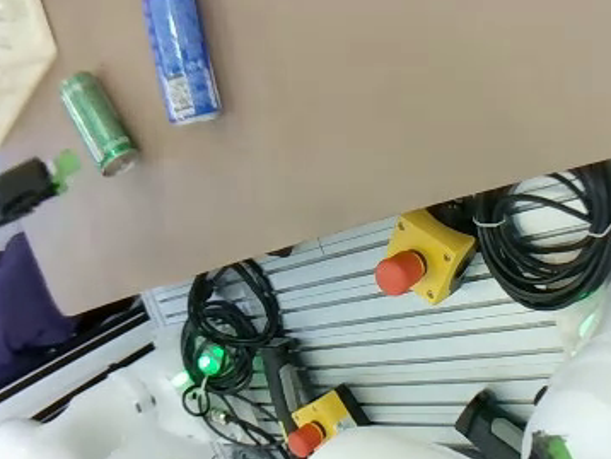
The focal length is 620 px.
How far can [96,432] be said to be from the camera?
0.874 m

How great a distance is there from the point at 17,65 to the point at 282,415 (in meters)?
0.634

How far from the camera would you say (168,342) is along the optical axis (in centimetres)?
105.7

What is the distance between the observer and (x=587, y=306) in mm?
527

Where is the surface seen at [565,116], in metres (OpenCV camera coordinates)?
(0.169, -0.077, 0.379)

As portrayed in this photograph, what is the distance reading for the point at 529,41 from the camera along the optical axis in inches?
14.95

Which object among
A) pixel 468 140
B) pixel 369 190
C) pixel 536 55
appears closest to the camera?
pixel 536 55

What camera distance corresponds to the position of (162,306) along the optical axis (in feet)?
3.531

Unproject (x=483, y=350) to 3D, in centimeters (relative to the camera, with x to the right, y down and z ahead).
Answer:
(19.6, 13.2, 65.3)

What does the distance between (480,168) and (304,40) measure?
18.8cm

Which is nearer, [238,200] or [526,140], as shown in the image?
[526,140]

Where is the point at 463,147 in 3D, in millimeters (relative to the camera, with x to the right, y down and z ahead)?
(114, -61, 442)

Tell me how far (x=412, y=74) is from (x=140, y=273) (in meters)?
0.535

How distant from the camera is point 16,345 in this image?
266.3 centimetres

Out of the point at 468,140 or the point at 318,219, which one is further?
the point at 318,219

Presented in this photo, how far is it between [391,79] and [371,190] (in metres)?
0.098

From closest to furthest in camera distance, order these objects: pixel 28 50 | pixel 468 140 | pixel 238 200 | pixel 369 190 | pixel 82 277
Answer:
pixel 468 140 → pixel 369 190 → pixel 238 200 → pixel 28 50 → pixel 82 277

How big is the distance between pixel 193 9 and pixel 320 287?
1.298ft

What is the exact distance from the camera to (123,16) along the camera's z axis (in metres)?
0.681

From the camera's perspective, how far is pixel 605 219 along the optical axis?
1.561 ft

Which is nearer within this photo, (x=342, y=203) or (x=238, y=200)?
(x=342, y=203)

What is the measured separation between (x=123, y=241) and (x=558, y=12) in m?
0.659

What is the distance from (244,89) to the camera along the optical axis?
581mm
